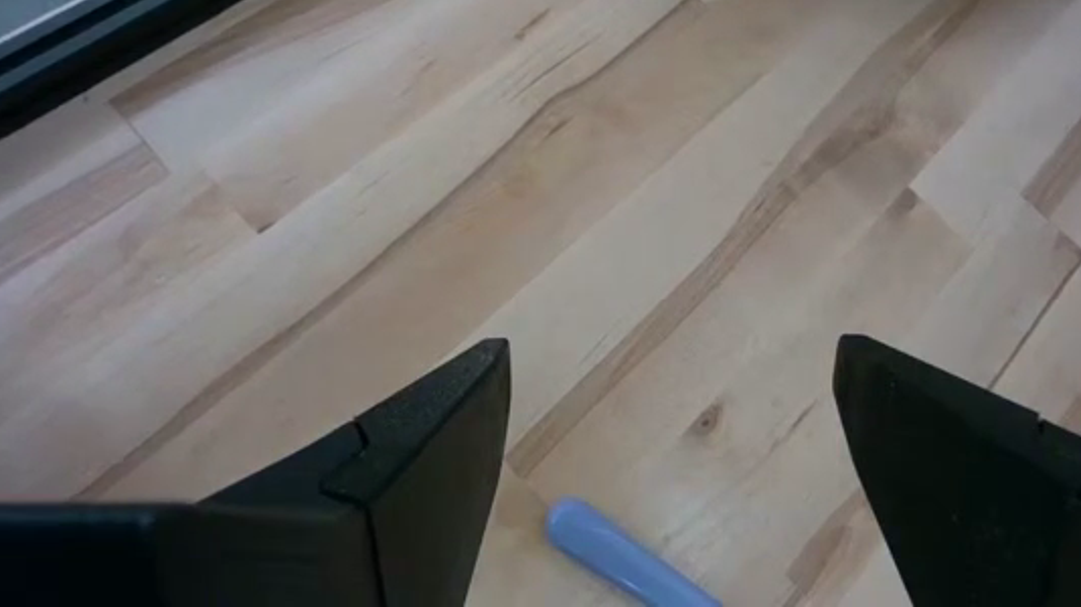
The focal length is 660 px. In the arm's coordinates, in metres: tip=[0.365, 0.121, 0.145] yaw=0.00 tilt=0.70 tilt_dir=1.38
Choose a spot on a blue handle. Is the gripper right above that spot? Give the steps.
Blue handle: pixel (620, 557)
Where the gripper would land: (578, 431)
Error right in the image ≈ 0.016 m
Error up in the image ≈ -0.045 m
Image right, in the arm's axes = (cos(yaw), sin(yaw)) = (cos(0.00), sin(0.00)) = (1.000, 0.000)
Image up, in the arm's axes = (-sin(yaw), cos(yaw)) = (0.000, 1.000)
Move = error right × image right + error up × image up = 0.016 × (1.000, 0.000) + (-0.045) × (0.000, 1.000) = (0.016, -0.045) m
Target = tip + move = (0.365, 0.121) + (0.016, -0.045) = (0.381, 0.076) m
Distance to move = √(0.016² + (-0.045)²) = 0.048 m
Lined up (within 0.02 m)? 0.048 ≥ 0.02, so no
